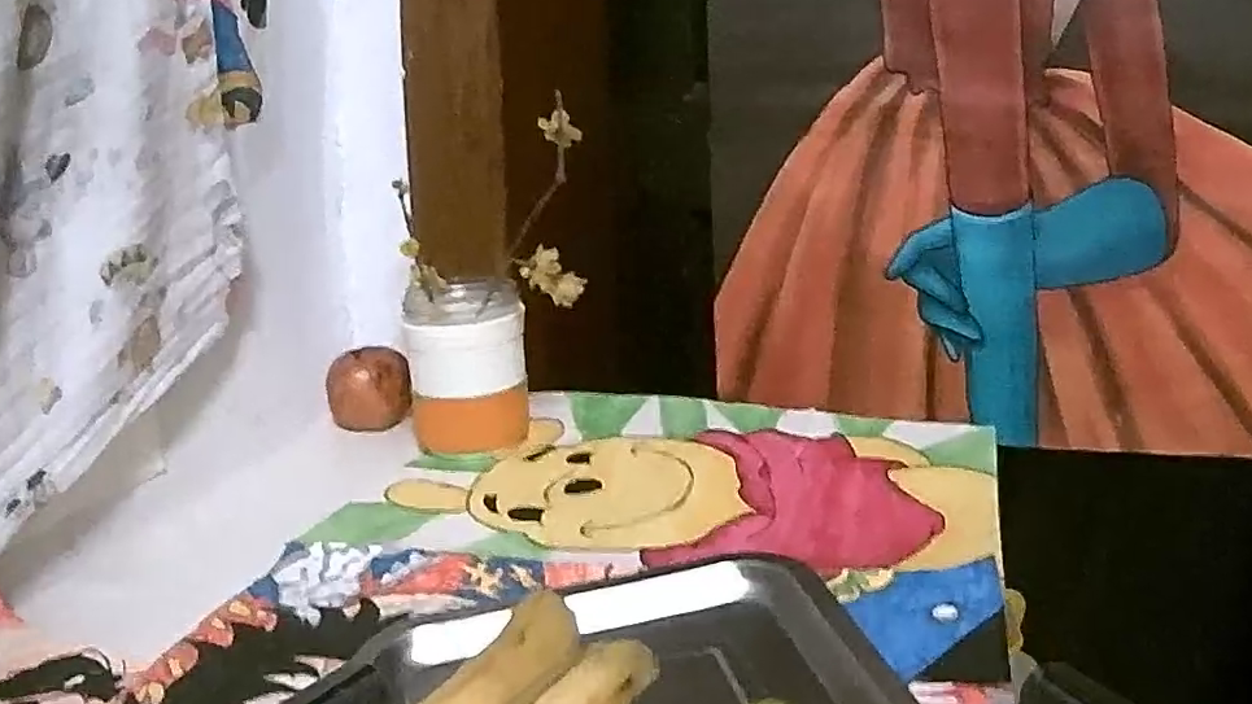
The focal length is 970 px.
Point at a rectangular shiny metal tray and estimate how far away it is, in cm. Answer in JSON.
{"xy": [821, 594], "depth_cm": 40.5}
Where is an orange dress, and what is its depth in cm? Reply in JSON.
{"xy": [1030, 130], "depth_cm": 77.1}
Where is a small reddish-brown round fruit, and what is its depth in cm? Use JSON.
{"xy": [369, 385], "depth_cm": 66.4}
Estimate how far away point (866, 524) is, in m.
0.53
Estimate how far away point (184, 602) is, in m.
0.45
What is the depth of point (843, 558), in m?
0.49
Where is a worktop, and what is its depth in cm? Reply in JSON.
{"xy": [177, 542], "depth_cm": 50.6}
